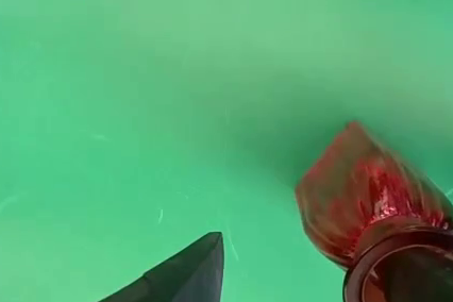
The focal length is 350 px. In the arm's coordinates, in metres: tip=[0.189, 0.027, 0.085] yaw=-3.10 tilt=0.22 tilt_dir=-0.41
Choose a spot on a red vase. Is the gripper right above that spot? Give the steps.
Red vase: pixel (376, 211)
Spot straight below the gripper: (313, 218)
Error right in the picture ≈ 0.022 m
Error up in the picture ≈ 0.008 m
Picture right, in the arm's axes = (cos(yaw), sin(yaw)) = (cos(-3.10), sin(-3.10)) = (-0.999, -0.042)
Picture up, in the arm's axes = (-sin(yaw), cos(yaw)) = (0.042, -0.999)
Move = error right × picture right + error up × picture up = 0.022 × (-0.999, -0.042) + 0.008 × (0.042, -0.999) = (-0.022, -0.009) m
Goal = tip + move = (0.189, 0.027) + (-0.022, -0.009) = (0.167, 0.018) m
Length of the move = √((-0.022)² + (-0.009)²) = 0.024 m
Lined up (within 0.02 m)? 0.024 ≥ 0.02, so no
